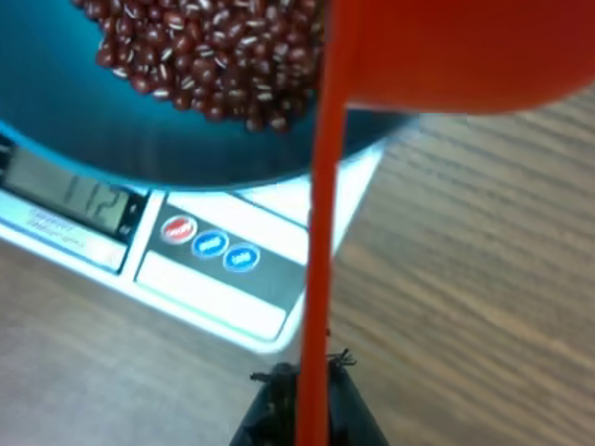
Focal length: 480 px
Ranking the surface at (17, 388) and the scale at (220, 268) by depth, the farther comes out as the surface at (17, 388).
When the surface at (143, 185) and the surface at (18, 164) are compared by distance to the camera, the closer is the surface at (143, 185).
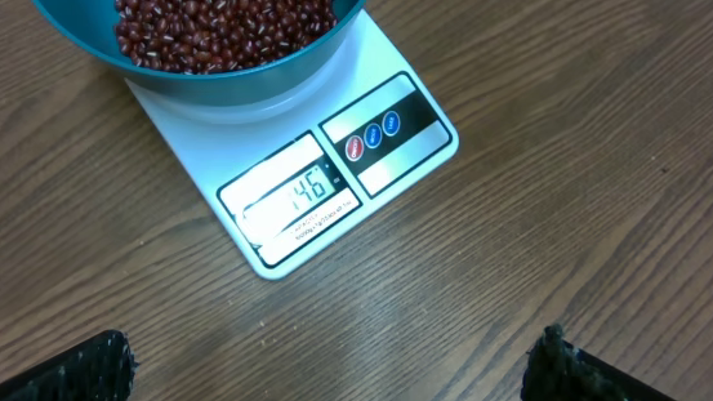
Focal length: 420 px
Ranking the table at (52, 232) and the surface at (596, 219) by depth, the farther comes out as the surface at (596, 219).
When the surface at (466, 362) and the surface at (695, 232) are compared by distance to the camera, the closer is the surface at (466, 362).
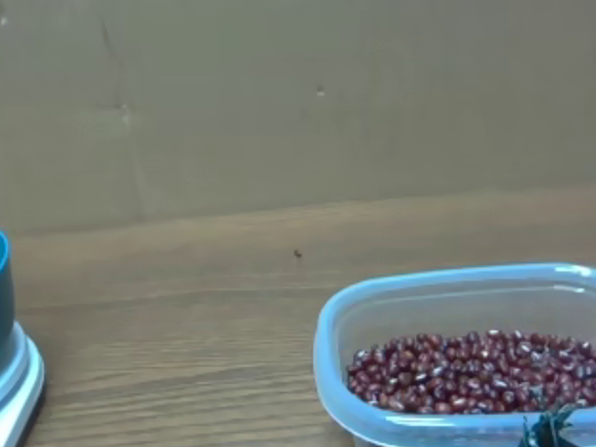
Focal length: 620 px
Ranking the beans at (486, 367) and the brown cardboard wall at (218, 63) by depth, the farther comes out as the brown cardboard wall.
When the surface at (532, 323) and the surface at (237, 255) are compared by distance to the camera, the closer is the surface at (532, 323).
